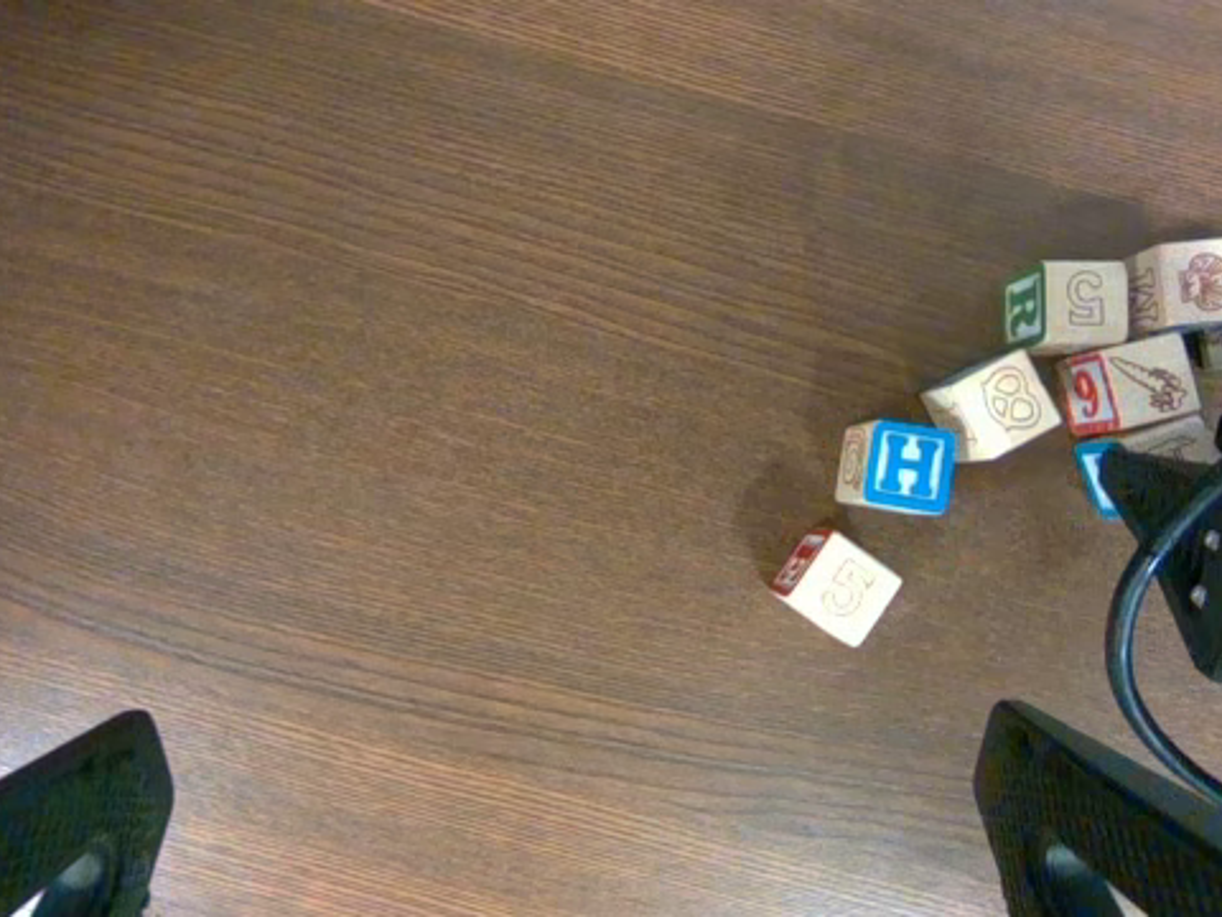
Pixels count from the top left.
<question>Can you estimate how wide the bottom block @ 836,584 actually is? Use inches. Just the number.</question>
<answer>1.5</answer>
